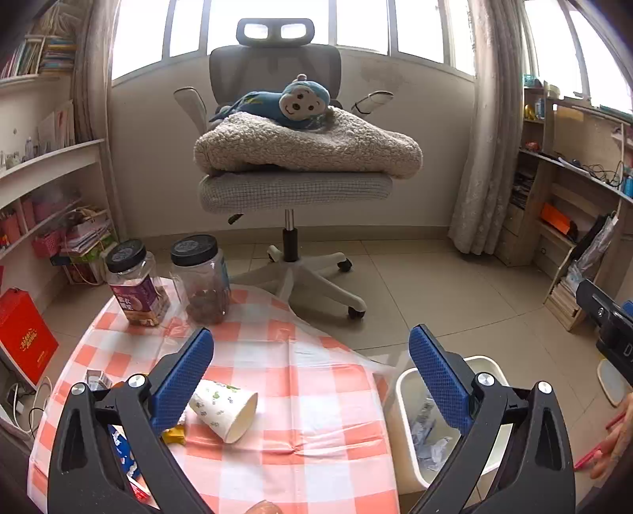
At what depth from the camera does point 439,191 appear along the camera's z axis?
1304mm

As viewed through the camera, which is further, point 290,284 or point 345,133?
point 290,284

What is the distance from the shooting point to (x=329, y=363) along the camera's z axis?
1.279 ft

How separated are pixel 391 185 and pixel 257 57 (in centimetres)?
78.1

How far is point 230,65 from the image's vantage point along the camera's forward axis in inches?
26.41

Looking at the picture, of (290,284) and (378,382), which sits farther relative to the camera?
(290,284)

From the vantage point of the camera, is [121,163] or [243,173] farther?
[121,163]

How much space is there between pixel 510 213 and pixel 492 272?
0.389 m

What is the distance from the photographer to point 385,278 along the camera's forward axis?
1080 millimetres

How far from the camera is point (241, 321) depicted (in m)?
0.474

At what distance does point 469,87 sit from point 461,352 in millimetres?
1484

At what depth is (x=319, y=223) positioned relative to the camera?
4.462 feet

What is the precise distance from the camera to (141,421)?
0.147 ft

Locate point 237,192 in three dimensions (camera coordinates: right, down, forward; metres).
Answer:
(-0.146, -0.139, 0.457)

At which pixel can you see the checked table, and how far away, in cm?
(316, 395), 33.4 cm

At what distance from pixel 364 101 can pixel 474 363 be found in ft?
2.505

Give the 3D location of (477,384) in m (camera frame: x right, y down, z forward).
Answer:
(0.056, 0.041, 0.060)

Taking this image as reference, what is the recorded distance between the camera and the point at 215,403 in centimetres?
26.4
